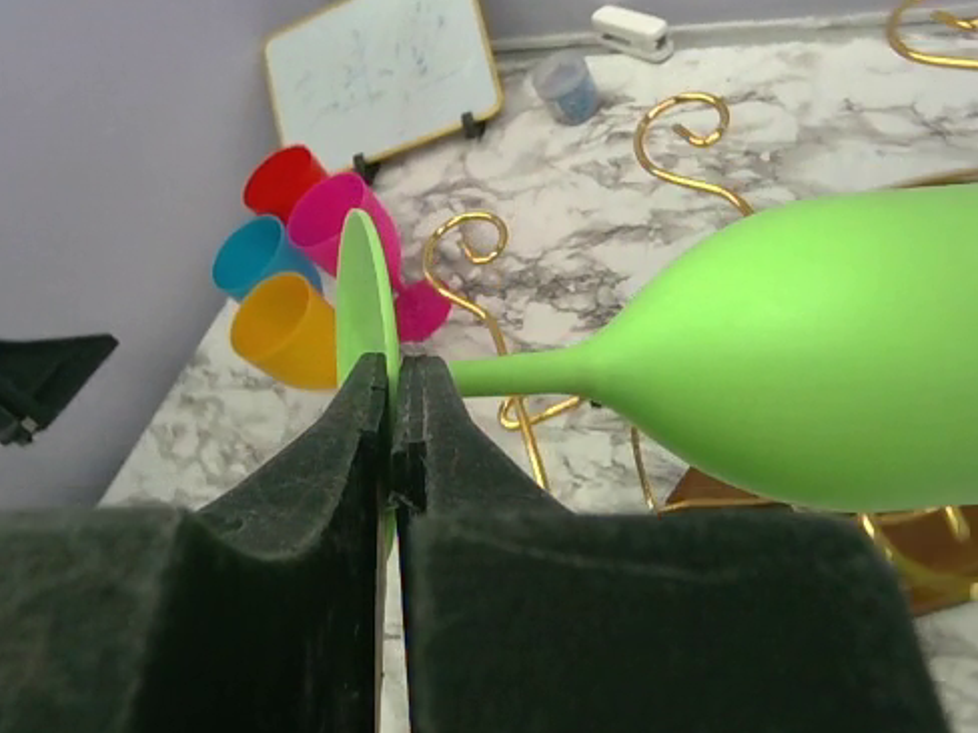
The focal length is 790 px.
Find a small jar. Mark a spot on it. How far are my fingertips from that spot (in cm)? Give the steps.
Where the fingertips would meet: pixel (400, 365), depth ≈ 14.9 cm
Small jar: pixel (564, 85), depth ≈ 81.5 cm
Ahead = object depth - fingertip depth = 81.5 - 14.9 = 66.6 cm
Right of the fingertips ≈ 13.8 cm
Down from the fingertips ≈ -20.7 cm
Distance = √(ahead² + right² + down²) = √(66.6² + 13.8² + (-20.7)²) = 71.1 cm
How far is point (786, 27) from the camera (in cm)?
76.8
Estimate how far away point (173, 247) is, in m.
0.967
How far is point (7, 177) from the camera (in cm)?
81.5
